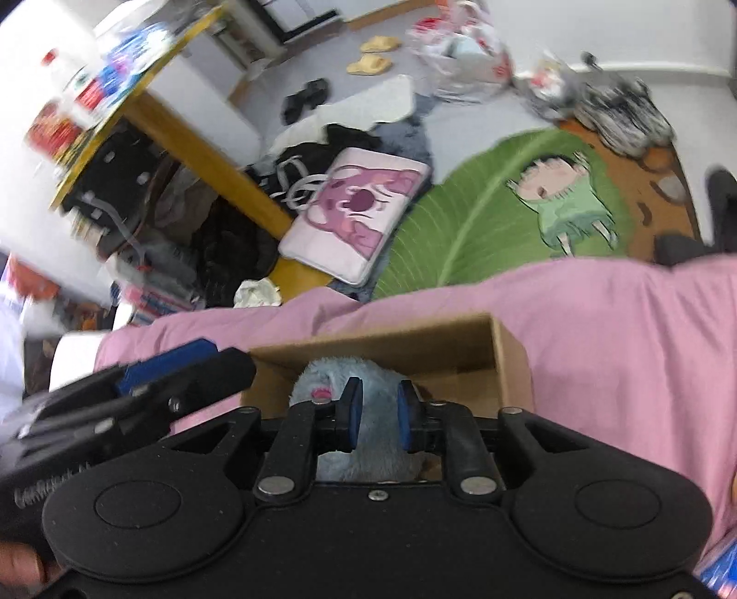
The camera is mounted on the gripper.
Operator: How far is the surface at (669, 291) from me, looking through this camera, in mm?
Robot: The camera is 190 mm from the surface at (669, 291).
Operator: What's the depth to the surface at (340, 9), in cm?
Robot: 152.4 cm.
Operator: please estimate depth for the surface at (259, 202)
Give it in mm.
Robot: That's 856 mm.
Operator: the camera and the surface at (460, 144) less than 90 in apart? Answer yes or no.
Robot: yes
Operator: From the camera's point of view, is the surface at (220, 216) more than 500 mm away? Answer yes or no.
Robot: yes
